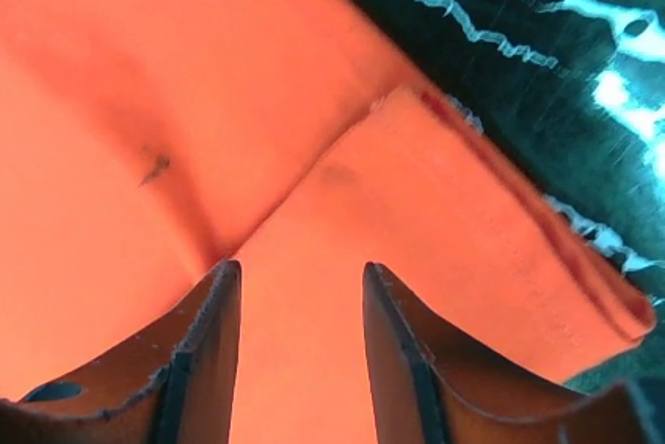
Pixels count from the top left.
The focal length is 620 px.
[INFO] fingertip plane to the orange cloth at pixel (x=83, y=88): 9.2 cm.
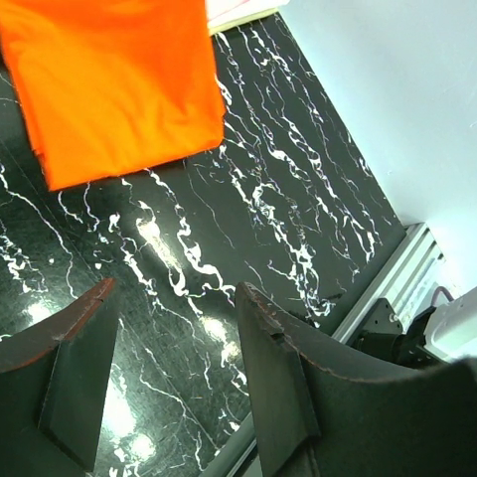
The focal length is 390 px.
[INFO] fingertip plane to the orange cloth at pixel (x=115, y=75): 32.4 cm.
